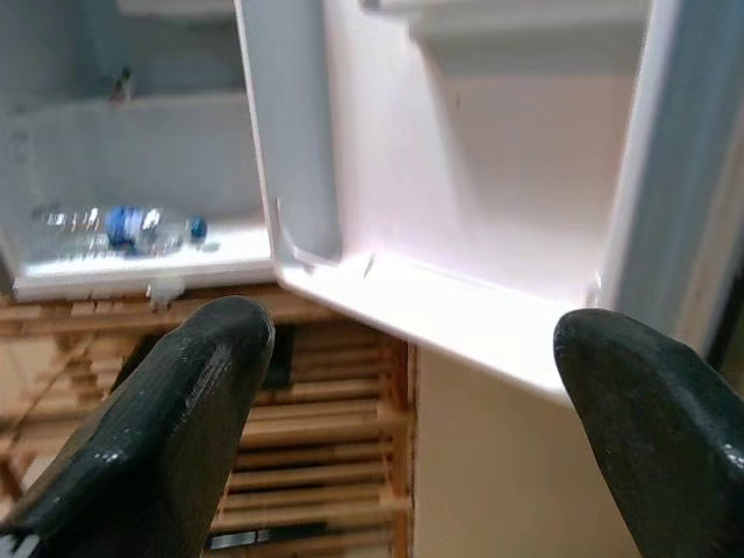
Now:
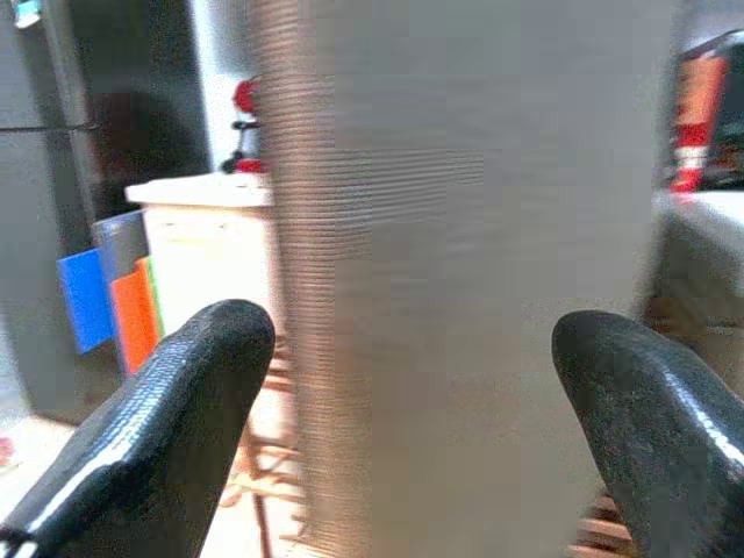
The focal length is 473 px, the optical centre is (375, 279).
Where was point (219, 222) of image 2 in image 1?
out of view
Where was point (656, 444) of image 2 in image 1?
on the gripper
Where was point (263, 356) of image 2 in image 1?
on the gripper
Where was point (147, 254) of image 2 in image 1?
out of view
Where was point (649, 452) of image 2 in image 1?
on the gripper
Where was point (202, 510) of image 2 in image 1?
on the gripper
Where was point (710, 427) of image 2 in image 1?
on the gripper
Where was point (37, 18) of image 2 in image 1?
out of view
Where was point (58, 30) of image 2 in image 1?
out of view
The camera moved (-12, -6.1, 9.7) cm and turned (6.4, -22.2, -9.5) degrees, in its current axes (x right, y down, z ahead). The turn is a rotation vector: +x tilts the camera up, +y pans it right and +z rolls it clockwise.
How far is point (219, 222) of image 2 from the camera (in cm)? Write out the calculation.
Match in image 1: out of view, so can't triangulate
Depth by eye ≈ 97.1 cm
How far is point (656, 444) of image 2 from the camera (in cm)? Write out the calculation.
Match in image 1: it moves with the camera, so can't triangulate
Depth by eye ≈ 6.6 cm
